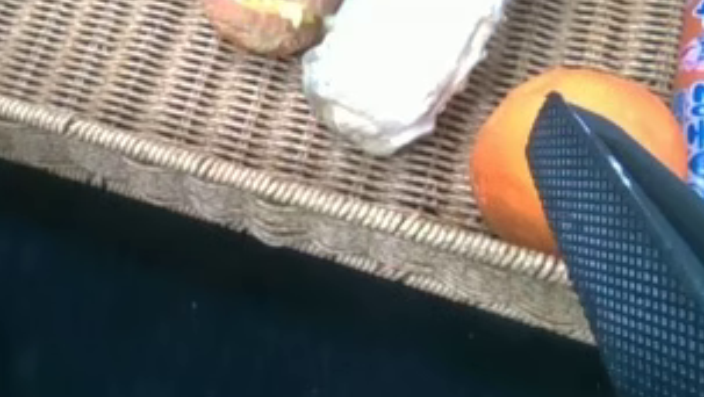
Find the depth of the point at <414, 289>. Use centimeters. 33.6
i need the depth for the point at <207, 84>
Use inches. 14.1
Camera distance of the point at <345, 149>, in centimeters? 35.3
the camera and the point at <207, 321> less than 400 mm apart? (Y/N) Y
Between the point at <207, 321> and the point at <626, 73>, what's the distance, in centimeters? 22.6
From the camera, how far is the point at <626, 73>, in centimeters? 38.0
